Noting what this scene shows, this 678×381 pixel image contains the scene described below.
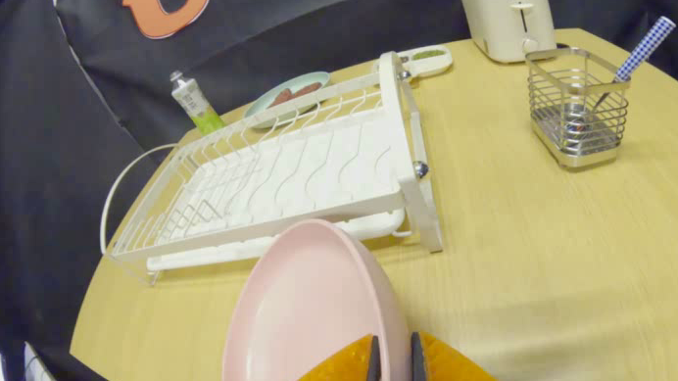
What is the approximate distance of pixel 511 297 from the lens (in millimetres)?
190

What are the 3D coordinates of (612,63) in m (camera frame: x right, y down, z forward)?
(0.475, -0.292, 0.363)

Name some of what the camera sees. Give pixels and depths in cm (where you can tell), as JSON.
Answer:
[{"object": "bare worktop", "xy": [595, 265], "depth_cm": 17.3}, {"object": "spoon", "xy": [639, 55]}, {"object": "wire basket", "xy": [577, 109]}, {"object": "small tube", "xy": [193, 101], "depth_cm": 63.1}, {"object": "toaster", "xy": [507, 19], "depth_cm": 37.1}, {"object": "dish rack", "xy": [281, 172], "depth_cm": 44.0}]

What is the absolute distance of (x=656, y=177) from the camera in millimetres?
188

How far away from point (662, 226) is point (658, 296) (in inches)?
3.06

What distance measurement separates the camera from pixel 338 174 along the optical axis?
373mm

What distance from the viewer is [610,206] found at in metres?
0.200

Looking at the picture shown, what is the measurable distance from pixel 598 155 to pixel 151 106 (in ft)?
3.949

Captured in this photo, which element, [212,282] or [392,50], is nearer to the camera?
[212,282]

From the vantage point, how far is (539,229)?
0.221m

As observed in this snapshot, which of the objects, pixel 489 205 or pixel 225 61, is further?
pixel 225 61

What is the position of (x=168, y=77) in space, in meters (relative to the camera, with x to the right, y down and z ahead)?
(-0.586, -0.432, 0.869)

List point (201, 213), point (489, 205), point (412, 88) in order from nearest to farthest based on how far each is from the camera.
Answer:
point (489, 205), point (201, 213), point (412, 88)

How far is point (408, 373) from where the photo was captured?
0.102 m

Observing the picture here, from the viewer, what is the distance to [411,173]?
0.200 m

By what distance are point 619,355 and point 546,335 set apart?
6.1 cm

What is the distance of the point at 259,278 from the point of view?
251 mm

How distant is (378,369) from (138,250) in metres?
0.335
